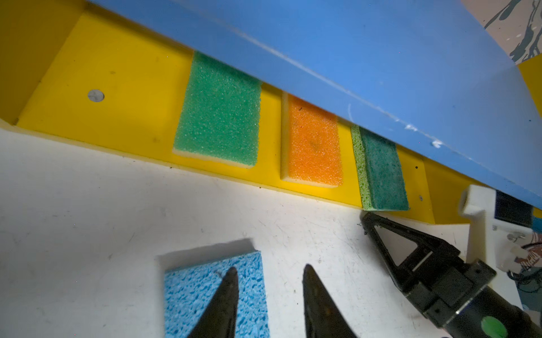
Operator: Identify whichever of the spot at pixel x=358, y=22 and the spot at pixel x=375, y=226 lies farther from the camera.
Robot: Farther: the spot at pixel x=375, y=226
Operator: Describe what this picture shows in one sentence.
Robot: Three sponges sit in a yellow compartment under a blue panel, with a speckled blue sponge on the white surface in front and black gripper fingers in view.
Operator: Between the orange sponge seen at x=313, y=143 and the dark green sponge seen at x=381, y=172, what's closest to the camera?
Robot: The orange sponge is nearer.
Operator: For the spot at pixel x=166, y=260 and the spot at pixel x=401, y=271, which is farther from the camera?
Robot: Looks like the spot at pixel x=401, y=271.
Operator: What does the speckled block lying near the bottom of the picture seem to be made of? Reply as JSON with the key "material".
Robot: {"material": "sponge foam"}
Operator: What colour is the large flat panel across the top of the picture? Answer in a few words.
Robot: Blue.
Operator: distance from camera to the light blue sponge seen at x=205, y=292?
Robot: I'd say 14.2 centimetres.
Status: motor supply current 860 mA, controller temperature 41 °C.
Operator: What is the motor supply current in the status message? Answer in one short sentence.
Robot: The motor supply current is 860 mA.
